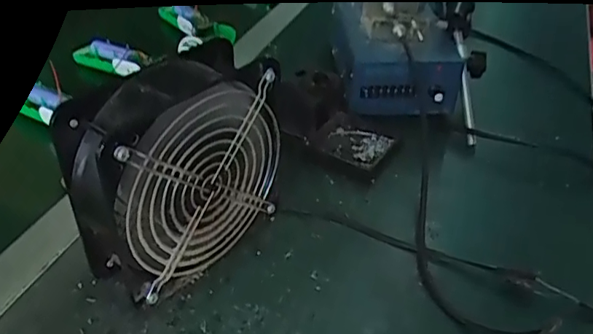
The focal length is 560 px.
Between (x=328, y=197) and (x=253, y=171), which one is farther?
(x=328, y=197)

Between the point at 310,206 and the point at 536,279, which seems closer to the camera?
the point at 536,279

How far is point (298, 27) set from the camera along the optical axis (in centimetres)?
62.3

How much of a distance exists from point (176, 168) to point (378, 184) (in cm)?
19.8

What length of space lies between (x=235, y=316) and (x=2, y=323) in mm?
148

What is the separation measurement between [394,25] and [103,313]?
0.299 m

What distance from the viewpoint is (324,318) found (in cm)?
38.1

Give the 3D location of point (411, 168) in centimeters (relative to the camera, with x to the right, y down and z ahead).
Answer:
(10.0, 0.1, 49.2)

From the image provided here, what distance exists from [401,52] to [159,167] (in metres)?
0.217

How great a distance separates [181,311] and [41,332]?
0.288 ft

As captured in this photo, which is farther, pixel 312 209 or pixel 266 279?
pixel 312 209

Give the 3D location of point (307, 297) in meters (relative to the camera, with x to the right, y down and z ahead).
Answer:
(0.008, 0.091, 0.395)

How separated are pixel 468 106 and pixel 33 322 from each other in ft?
1.160

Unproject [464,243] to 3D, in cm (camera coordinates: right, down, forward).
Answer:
(16.5, 7.5, 55.5)

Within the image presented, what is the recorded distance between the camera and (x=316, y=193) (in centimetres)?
46.1

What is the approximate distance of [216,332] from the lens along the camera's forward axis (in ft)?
1.206

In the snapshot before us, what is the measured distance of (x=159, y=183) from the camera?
1.062ft

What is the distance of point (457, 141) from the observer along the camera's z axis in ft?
1.615

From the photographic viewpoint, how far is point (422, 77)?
17.77 inches

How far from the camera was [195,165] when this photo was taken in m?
0.341

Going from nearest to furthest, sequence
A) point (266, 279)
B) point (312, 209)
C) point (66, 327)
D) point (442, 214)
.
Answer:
point (66, 327) → point (266, 279) → point (312, 209) → point (442, 214)

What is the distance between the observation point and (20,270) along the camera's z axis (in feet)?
1.304

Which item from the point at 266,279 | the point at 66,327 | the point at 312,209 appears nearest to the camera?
the point at 66,327
